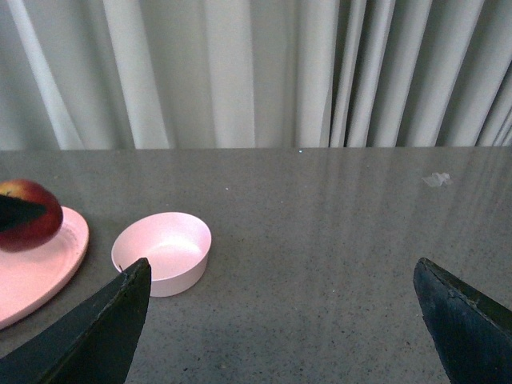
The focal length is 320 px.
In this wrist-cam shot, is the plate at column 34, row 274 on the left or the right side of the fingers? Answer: left
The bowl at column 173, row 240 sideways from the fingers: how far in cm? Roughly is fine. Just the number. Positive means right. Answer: -12
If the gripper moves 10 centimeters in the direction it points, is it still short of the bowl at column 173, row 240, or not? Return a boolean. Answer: true
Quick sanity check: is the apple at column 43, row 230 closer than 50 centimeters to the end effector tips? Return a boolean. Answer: true
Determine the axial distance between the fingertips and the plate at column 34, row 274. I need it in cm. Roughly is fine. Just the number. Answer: 22
